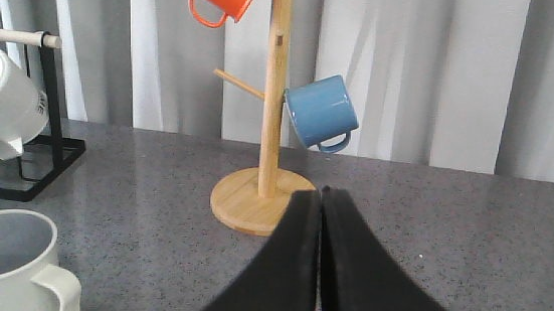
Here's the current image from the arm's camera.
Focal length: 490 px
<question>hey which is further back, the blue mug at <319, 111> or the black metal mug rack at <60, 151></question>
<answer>the black metal mug rack</answer>
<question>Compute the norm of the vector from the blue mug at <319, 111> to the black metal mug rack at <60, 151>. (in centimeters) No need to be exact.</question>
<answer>34 cm</answer>
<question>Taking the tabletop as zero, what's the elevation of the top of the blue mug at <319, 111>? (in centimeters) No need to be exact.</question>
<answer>16 cm</answer>
